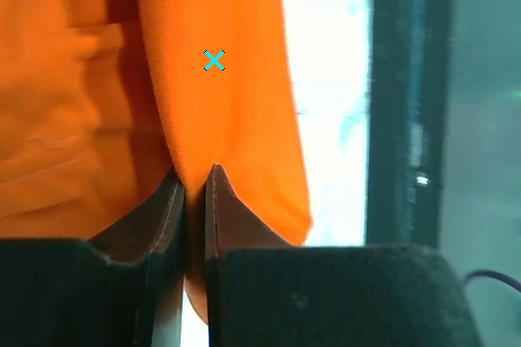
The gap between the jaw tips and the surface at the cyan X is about 4 cm.
